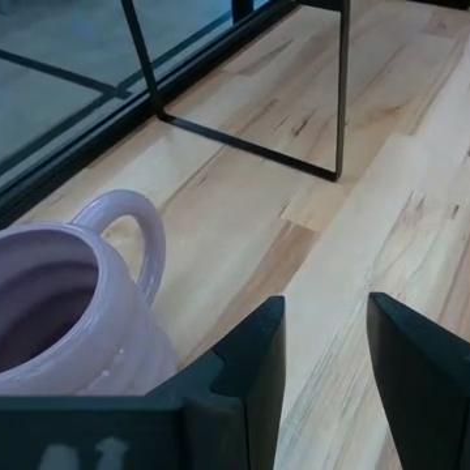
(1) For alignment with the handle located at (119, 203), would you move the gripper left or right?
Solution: Left.
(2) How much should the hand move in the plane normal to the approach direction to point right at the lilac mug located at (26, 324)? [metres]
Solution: 0.141 metres to the left / 0.058 metres down.
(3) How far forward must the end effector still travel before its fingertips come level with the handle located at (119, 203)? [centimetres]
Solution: 11.7 centimetres.
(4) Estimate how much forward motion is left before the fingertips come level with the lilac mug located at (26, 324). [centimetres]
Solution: 8.8 centimetres.
